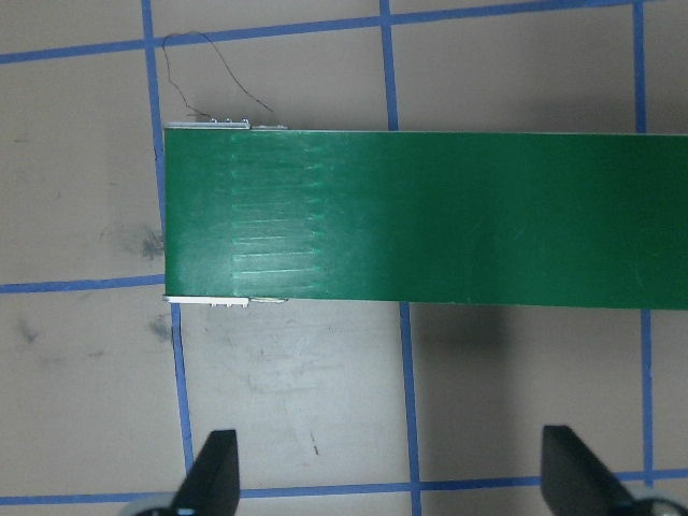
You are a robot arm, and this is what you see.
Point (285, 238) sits 448 millimetres from the camera.
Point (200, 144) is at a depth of 447 millimetres.
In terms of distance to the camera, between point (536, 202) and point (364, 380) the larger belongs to point (364, 380).
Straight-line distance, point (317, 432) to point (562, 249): 309 millimetres.
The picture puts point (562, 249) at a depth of 437 millimetres.
